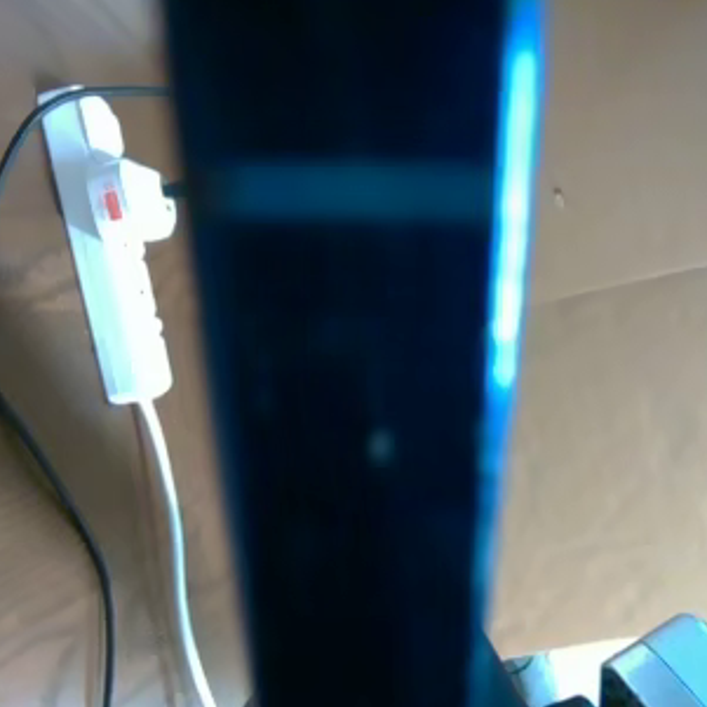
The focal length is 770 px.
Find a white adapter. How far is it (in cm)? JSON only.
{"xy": [109, 189], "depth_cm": 46.3}
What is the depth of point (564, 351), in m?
0.865
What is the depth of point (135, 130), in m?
0.633
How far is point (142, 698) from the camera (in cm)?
46.0
